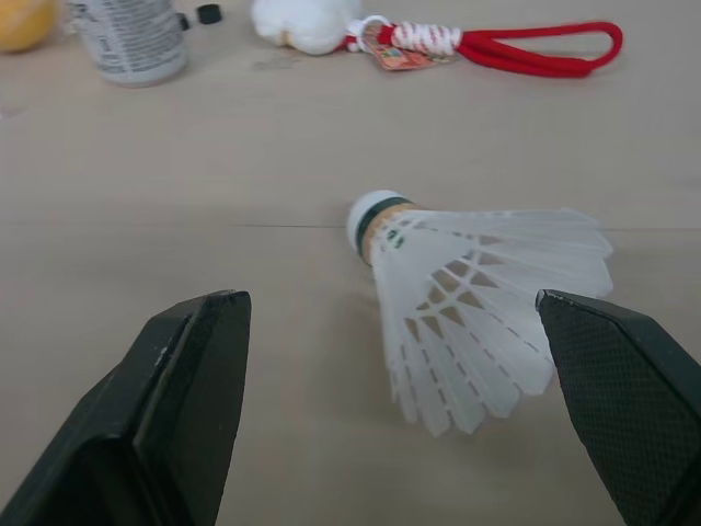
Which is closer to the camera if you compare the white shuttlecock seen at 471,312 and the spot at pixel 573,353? The spot at pixel 573,353
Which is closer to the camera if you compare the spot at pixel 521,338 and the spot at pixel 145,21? The spot at pixel 521,338
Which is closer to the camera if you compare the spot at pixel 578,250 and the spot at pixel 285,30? The spot at pixel 578,250
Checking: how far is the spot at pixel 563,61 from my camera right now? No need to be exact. Approximately 22 cm
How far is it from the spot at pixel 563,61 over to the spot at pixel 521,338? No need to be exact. Approximately 18 cm
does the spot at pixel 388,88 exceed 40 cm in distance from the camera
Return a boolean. False
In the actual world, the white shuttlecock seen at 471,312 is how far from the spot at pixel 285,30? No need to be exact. Approximately 23 cm
